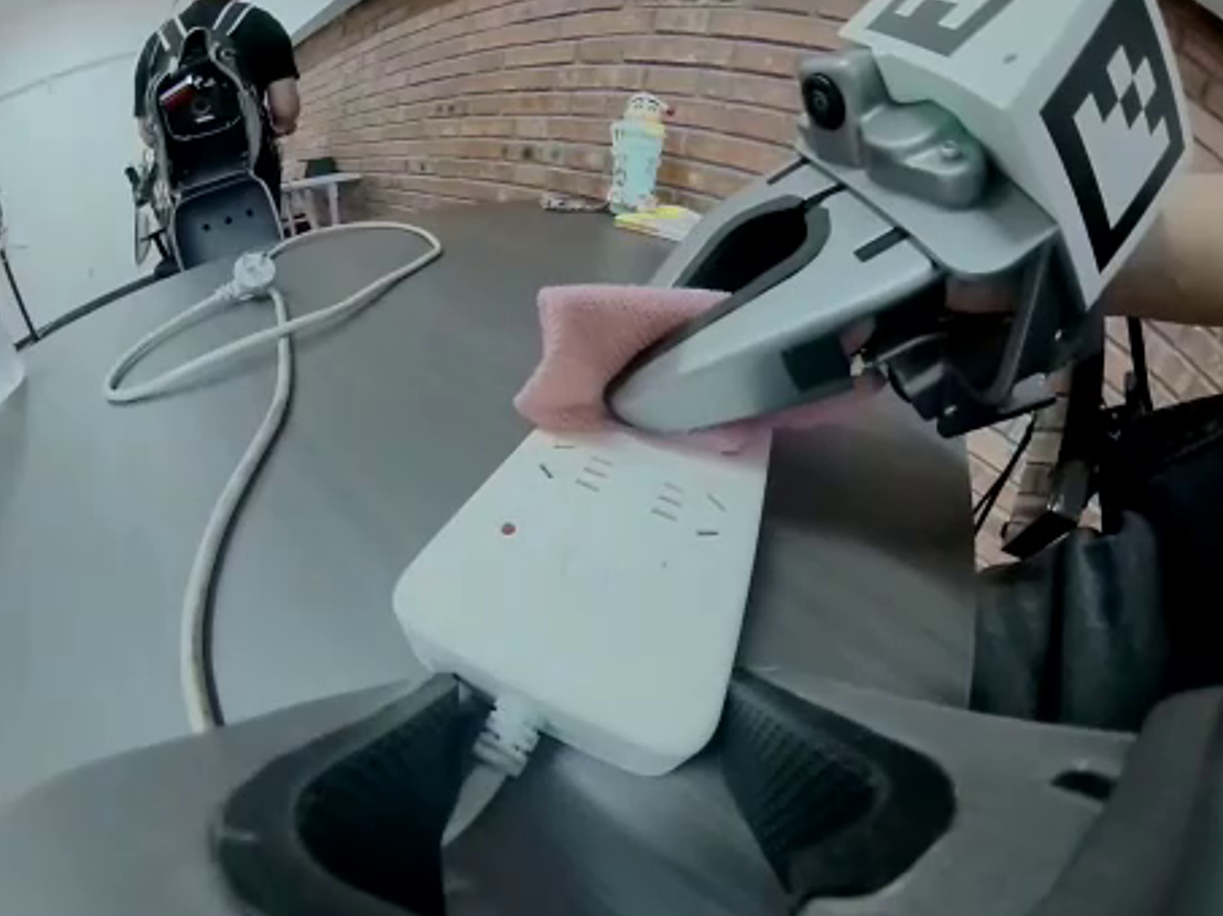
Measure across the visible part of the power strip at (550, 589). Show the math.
Real size ≈ 8.8 cm
Edge pixels: (407, 567), (741, 619)
Size in pixels = √((741 − 407)² + (619 − 567)²) = 338 px
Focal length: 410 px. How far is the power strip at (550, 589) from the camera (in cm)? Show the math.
Distance = focal length × real size / size in pixels = 410 × 8.8 / 338 = 10.7 cm
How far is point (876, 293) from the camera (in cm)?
8.2
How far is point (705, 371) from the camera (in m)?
0.113
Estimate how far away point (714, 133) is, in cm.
60.3
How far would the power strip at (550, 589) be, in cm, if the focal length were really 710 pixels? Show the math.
Distance = focal length × real size / size in pixels = 710 × 8.8 / 338 = 18.5 cm
